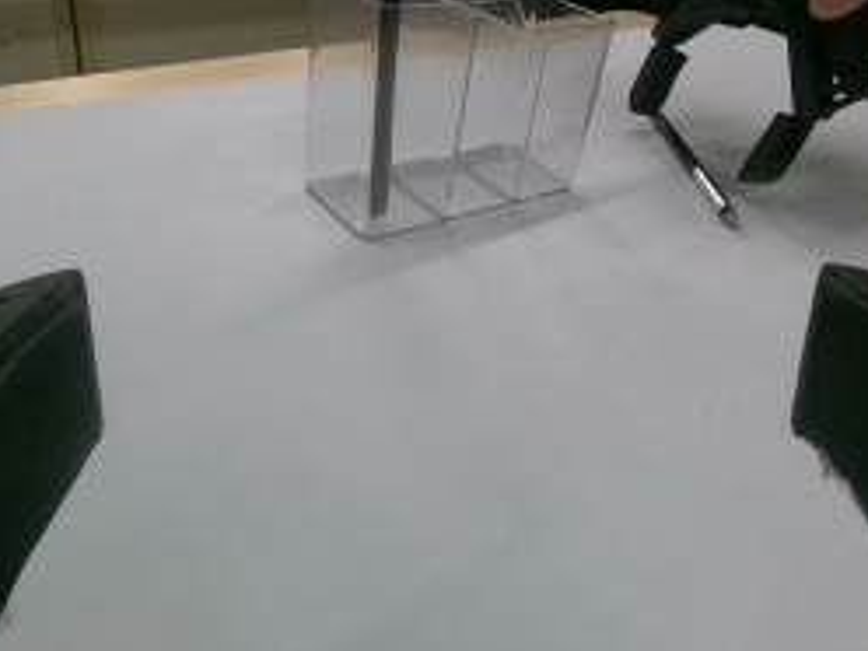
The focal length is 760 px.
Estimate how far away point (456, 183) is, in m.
0.335
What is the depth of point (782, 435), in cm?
24.9
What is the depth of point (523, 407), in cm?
25.0
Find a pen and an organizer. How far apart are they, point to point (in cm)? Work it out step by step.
Pen: pixel (687, 159), depth ~ 41.6 cm
Organizer: pixel (502, 47), depth ~ 30.8 cm
Offset across the image ~ 12.5 cm
Depth offset = 41.6 - 30.8 = 10.8 cm
Straight-line distance = sqrt(offset across the image**2 + depth offset**2) = sqrt(12.5**2 + 10.8**2) = 16.5 cm
